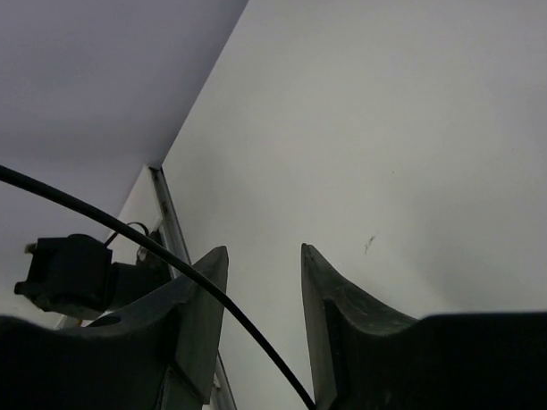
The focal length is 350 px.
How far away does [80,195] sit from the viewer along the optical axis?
0.66 metres

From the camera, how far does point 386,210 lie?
23.3 cm

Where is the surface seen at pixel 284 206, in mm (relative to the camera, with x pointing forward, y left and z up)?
(318, -10, -2)

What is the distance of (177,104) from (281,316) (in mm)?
477

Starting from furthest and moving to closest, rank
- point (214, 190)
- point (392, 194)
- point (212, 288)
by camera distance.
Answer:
point (214, 190), point (392, 194), point (212, 288)

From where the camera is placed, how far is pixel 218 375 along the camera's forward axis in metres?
0.32

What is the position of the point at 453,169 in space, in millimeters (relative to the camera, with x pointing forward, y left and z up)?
(205, -106, 21)

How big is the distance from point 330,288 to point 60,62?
0.60 metres

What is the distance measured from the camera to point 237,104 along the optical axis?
44.9 cm

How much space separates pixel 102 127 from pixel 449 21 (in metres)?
0.56

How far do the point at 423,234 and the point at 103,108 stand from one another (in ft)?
1.86

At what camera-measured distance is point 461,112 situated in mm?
211

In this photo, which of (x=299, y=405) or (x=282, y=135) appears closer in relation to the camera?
(x=299, y=405)

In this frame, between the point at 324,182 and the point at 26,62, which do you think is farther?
the point at 26,62

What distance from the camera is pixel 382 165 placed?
0.25 metres

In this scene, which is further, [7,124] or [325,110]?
[7,124]

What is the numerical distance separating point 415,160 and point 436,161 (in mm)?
15

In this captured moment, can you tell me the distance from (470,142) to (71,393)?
0.22 meters

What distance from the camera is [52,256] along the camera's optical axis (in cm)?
38.2

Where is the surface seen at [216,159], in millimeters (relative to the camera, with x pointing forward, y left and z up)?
(452, 72, 58)

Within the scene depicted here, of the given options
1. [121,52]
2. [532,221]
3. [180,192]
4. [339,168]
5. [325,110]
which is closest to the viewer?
[532,221]

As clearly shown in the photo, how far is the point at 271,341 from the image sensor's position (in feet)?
0.93

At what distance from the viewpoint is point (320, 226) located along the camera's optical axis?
0.907 ft
